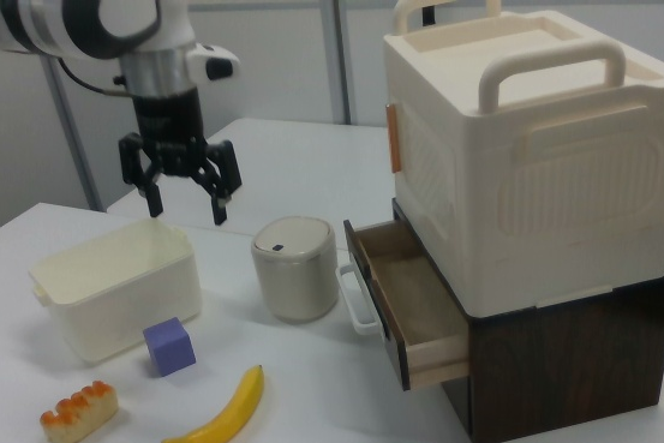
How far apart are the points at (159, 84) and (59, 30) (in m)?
0.129
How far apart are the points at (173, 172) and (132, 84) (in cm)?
12.0
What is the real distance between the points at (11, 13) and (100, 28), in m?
0.100
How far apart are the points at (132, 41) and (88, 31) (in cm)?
4.9
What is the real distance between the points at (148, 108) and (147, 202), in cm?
14.7
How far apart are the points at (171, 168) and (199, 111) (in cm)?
8.0
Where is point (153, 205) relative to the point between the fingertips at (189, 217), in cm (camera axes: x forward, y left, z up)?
-0.2, 4.5, 1.5
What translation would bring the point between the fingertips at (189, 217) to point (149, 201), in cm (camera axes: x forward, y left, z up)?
-0.7, 4.9, 2.0
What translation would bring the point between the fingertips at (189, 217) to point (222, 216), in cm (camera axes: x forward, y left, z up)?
-2.9, -4.7, -0.1
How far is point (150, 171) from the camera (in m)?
0.882
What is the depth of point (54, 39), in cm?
69.6
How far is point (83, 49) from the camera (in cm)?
69.5
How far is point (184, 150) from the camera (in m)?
0.857
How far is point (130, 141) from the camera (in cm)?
88.5
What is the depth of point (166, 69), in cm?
78.3
